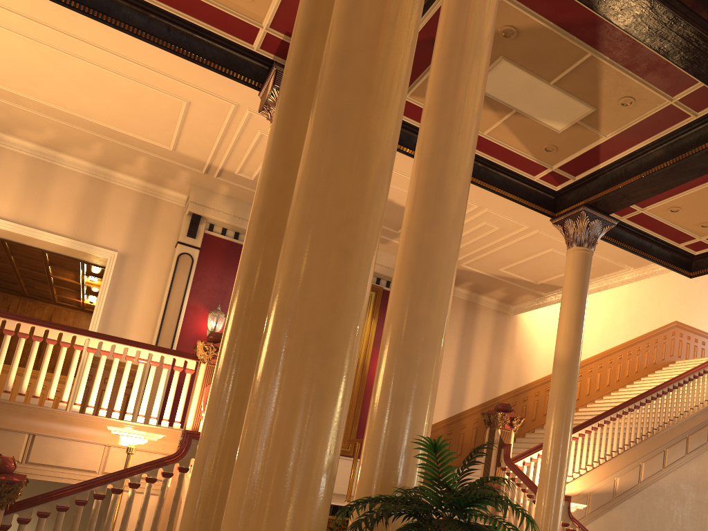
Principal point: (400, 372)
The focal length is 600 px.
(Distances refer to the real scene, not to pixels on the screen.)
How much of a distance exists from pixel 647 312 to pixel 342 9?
50.9 feet

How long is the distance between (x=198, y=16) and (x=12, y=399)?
11.1 m

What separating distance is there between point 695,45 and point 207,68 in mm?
4805

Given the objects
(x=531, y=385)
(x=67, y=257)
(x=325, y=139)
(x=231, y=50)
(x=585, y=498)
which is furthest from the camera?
(x=531, y=385)

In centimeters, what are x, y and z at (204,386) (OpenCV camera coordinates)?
(-227, 16, 695)

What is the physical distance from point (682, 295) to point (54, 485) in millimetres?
16865

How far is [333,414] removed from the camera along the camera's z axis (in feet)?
6.66

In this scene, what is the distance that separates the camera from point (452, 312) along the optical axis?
43.6 feet

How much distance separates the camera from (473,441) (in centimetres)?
1321

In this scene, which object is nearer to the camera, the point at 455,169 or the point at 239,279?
the point at 239,279

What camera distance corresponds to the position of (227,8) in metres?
5.95

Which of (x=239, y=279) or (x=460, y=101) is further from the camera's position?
(x=460, y=101)

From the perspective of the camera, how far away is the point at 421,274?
322 centimetres

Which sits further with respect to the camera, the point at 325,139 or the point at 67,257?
the point at 67,257

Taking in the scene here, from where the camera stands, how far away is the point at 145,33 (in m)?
6.15

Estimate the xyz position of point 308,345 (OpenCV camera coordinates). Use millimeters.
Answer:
(-312, -91, 1999)

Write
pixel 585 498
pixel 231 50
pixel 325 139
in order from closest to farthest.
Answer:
pixel 325 139 → pixel 231 50 → pixel 585 498

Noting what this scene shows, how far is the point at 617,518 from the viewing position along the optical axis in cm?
992

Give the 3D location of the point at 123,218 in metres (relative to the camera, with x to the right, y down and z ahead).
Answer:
(-4.80, -2.64, 10.31)

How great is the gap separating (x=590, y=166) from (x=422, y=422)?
586 centimetres

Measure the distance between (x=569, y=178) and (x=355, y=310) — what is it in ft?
22.2

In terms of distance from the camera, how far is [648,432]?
10.4 metres

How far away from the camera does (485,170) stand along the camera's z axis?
799cm
